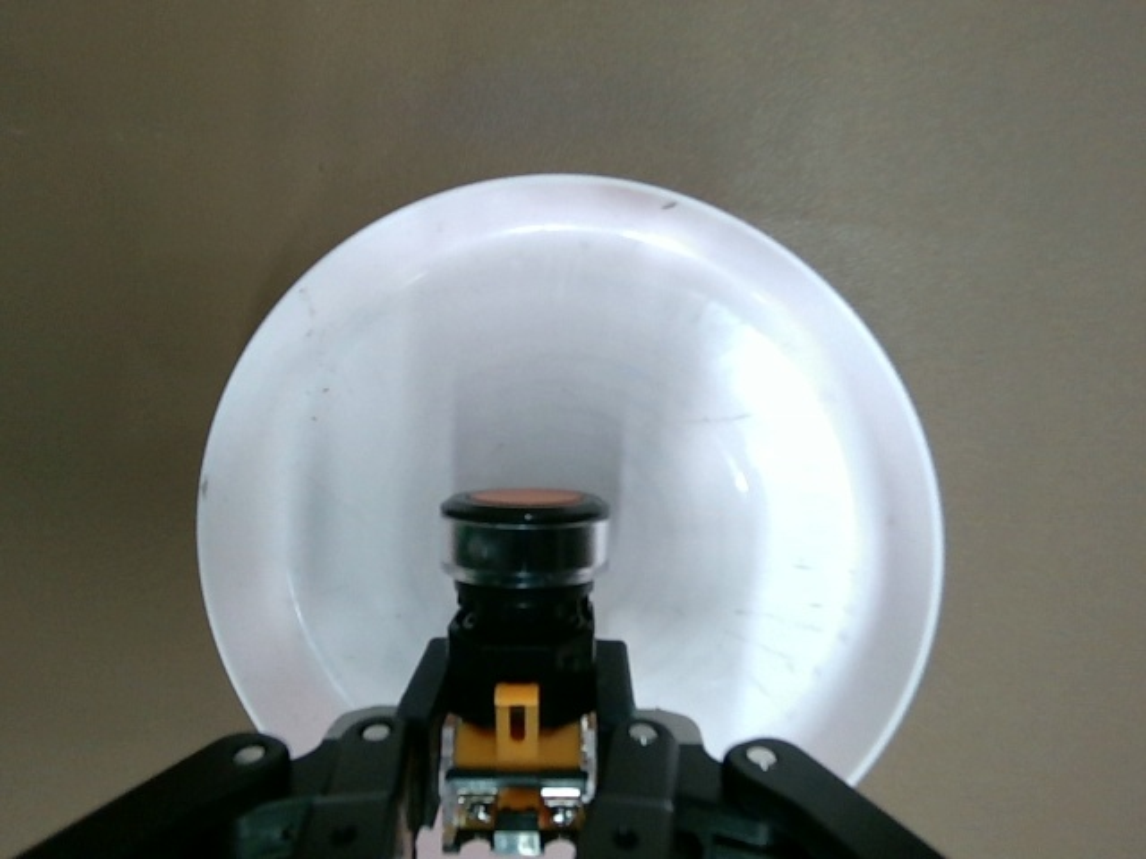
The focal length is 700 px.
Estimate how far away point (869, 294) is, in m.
0.174
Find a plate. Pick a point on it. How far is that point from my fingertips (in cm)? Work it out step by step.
Where the fingertips would meet: pixel (532, 685), depth ≈ 16.4 cm
Plate: pixel (598, 335), depth ≈ 17.9 cm
Forward = object depth − fingertip depth = 17.9 − 16.4 = 1.5 cm
Right of the fingertips ≈ 1.6 cm
Down from the fingertips ≈ -8.5 cm
Straight-line distance = √(forward² + right² + down²) = √(1.5² + 1.6² + (-8.5)²) = 8.8 cm
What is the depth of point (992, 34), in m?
0.164
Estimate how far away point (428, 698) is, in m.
0.132
